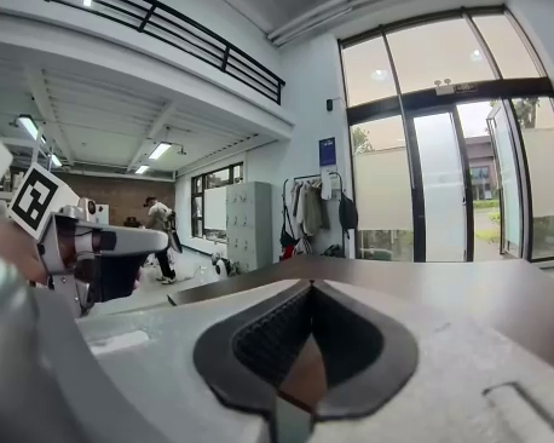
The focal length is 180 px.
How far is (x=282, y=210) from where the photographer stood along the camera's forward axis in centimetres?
324.9

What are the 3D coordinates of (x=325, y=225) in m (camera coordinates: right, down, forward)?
(0.729, 0.075, 2.693)

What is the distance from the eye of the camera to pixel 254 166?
367.7 cm

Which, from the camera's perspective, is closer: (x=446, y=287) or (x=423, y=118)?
(x=446, y=287)

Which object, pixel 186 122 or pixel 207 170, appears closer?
pixel 186 122

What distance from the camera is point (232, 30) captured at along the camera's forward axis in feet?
6.97

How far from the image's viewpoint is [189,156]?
182.44 inches

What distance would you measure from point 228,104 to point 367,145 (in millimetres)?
2103

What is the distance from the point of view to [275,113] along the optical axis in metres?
2.56

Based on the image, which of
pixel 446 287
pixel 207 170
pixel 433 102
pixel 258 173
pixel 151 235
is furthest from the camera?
pixel 207 170

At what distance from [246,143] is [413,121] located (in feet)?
10.39

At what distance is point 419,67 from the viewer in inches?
64.30

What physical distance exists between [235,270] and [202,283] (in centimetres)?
62.3

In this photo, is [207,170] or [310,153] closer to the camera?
[310,153]

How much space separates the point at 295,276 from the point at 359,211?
7.368ft

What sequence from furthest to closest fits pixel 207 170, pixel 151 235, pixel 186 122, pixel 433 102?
pixel 207 170, pixel 186 122, pixel 433 102, pixel 151 235

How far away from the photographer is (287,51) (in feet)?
9.55

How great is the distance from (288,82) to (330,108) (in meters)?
1.24

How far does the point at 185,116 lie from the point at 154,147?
1538mm

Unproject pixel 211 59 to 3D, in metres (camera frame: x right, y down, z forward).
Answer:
(-1.041, -2.182, 1.971)

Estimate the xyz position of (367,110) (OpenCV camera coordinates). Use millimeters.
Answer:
(1370, -1721, 2290)

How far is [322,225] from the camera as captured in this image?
2731mm

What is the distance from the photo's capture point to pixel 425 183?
194.2 centimetres
